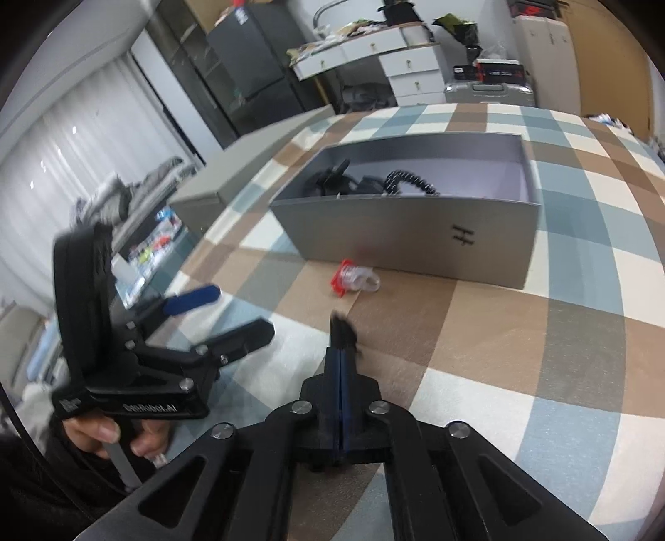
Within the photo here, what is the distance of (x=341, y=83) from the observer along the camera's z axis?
1.573 m

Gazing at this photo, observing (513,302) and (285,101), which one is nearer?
(513,302)

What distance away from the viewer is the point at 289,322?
7.40 inches

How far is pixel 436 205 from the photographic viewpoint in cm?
11.8

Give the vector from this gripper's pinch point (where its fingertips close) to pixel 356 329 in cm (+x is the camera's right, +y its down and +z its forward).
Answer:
(0.9, -1.1, 3.3)

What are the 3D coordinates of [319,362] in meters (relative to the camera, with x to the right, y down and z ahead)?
(-0.013, 0.047, 0.158)

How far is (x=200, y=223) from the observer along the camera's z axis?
1.756 ft

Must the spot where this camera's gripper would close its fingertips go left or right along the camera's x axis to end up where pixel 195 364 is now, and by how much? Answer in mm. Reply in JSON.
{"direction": "left", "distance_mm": 74}

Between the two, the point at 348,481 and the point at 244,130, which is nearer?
the point at 348,481

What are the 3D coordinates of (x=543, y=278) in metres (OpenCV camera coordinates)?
(0.132, -0.007, 0.128)

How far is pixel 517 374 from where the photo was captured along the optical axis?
0.346 feet

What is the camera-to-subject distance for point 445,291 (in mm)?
154

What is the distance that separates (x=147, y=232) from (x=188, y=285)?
1340 mm

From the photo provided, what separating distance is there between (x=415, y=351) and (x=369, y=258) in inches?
2.96

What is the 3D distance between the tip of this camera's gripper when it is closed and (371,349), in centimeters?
2.7

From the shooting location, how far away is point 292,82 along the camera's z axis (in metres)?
1.376

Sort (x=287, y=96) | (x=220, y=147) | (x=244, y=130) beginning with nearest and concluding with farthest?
(x=287, y=96) < (x=244, y=130) < (x=220, y=147)

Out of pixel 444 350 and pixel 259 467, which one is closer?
pixel 259 467

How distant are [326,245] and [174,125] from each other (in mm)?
3286

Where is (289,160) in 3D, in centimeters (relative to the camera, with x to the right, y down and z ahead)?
(-9.3, -23.2, 41.8)

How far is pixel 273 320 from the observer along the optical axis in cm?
19.6

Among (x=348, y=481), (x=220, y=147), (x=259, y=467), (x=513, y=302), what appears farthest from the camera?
(x=220, y=147)

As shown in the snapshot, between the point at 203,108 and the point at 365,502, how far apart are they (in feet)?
9.738

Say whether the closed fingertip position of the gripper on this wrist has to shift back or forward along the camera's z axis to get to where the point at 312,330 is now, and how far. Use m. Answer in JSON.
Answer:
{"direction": "forward", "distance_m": 0.046}

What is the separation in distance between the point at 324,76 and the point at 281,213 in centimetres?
198.6

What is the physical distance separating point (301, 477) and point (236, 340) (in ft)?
0.286

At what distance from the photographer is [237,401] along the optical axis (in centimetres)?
16.1
